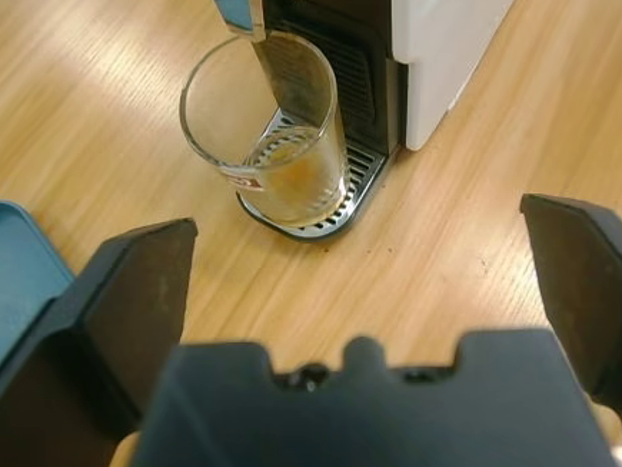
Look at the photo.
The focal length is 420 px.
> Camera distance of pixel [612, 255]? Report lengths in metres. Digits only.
0.074
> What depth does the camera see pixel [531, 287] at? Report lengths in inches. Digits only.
9.8
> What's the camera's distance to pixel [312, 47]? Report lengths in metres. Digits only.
0.198
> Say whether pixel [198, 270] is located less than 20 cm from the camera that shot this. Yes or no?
No.
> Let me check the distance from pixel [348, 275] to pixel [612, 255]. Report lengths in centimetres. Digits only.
20.4
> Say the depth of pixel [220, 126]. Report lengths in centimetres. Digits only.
23.4
